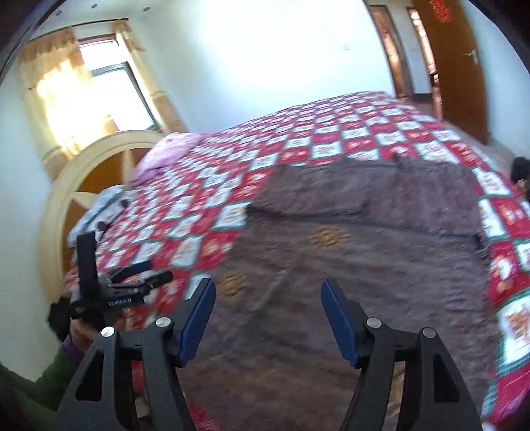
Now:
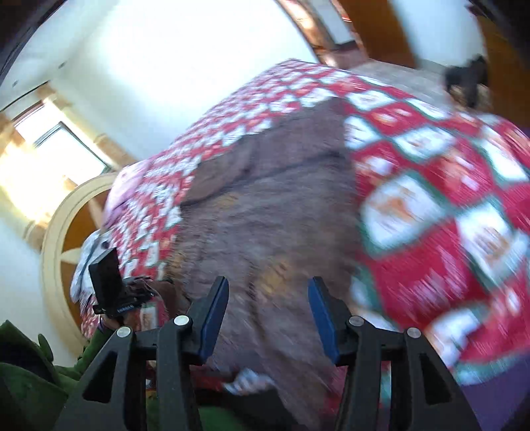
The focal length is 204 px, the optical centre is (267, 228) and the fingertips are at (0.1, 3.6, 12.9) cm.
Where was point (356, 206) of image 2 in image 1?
[492, 311]
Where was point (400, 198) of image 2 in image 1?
[522, 315]
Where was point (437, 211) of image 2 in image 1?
out of view
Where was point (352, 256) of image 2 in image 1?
[486, 368]
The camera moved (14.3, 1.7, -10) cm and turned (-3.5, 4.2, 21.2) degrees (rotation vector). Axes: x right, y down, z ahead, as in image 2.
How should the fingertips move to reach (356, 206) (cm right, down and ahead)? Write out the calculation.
In image 1: (492, 311)
Lens distortion: too large to triangulate
Depth by eye ≈ 21.4 cm
Right of the camera ≈ 10.1 cm
Down from the camera ≈ -2.5 cm
Offset = (right, down, depth) − fingertips = (10.1, -2.5, 21.4) − (0.1, 3.6, 12.9) = (10.0, -6.1, 8.5) cm
Between the fingers? no
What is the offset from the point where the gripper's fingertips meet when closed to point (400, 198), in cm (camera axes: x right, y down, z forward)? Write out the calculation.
In image 1: (522, 315)
Lens distortion: too large to triangulate
Depth by eye ≈ 17.8 cm
Right of the camera ≈ 13.8 cm
Down from the camera ≈ -3.1 cm
Offset = (right, down, depth) − fingertips = (13.8, -3.1, 17.8) − (0.1, 3.6, 12.9) = (13.7, -6.7, 4.9) cm
Between the fingers? no
